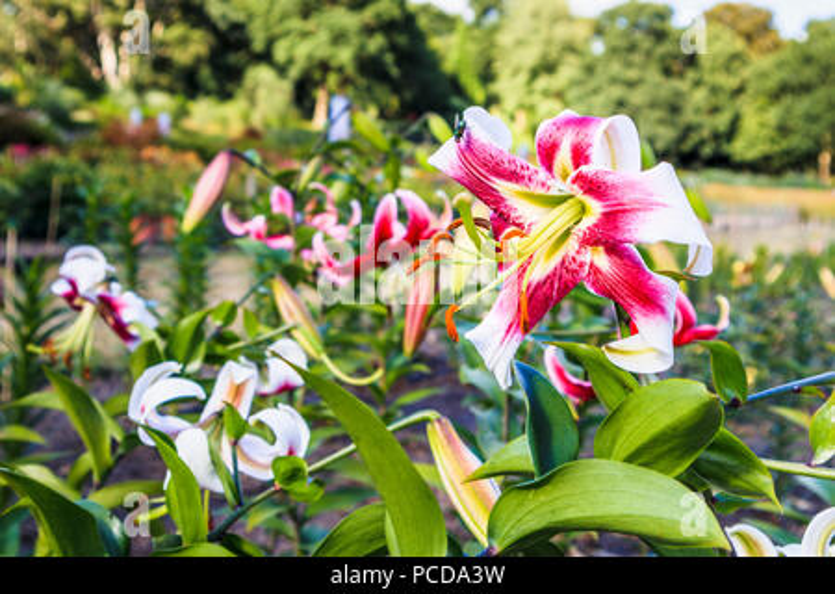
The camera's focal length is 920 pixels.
How much jaw opening does the lily petal at (642, 212) require?
1: 49mm
2: 29mm
3: 17mm
1
Estimate depth: the lily petal at (642, 212).
1: 517mm
2: 312mm
1
From the camera's point of view, which is nearer: the green stem at (314, 468) or the reflexed petal at (539, 305)?
1: the reflexed petal
2: the green stem
1
What is the distance between the reflexed petal at (539, 305) and the green leaf at (603, 507), measured point to point?
1: 131mm
2: 258mm
1
